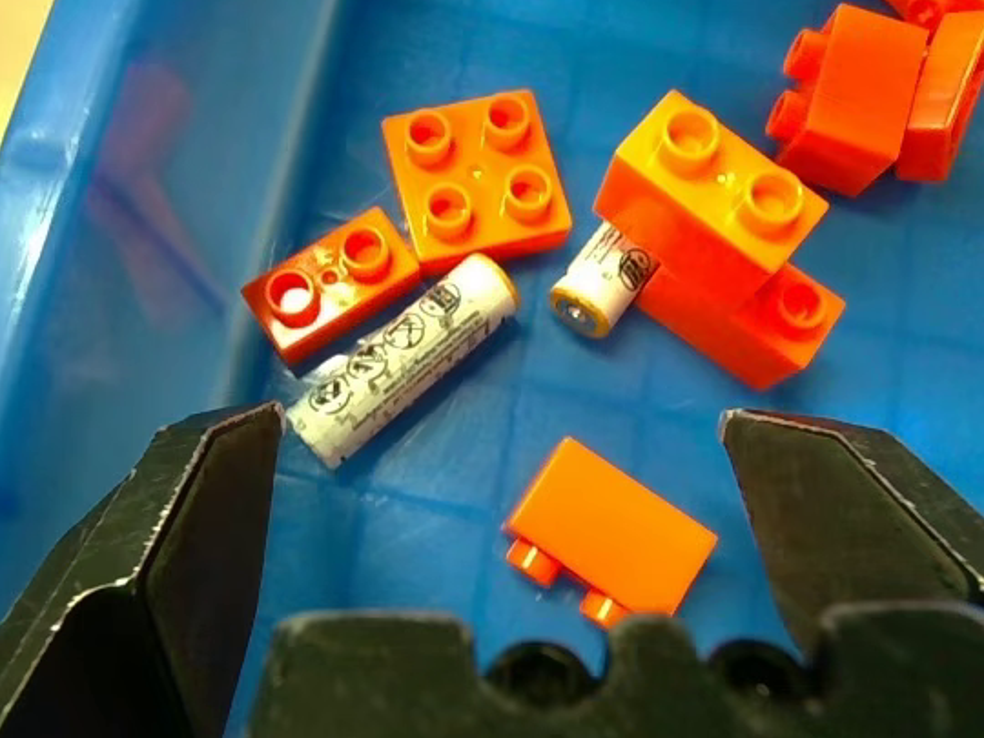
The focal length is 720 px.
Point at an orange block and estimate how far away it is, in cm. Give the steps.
Pixel: (476, 177)
Opposite edges: (401, 200), (553, 162)
Span in pixels = √((553 − 401)² + (200 − 162)²) = 157 px
Real span ≈ 3.0 cm
Depth = focal length × real span ÷ span in pixels = 720 × 3.0 ÷ 157 = 13.8 cm
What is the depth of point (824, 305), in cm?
12.2
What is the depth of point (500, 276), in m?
0.127
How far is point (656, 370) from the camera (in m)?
0.139
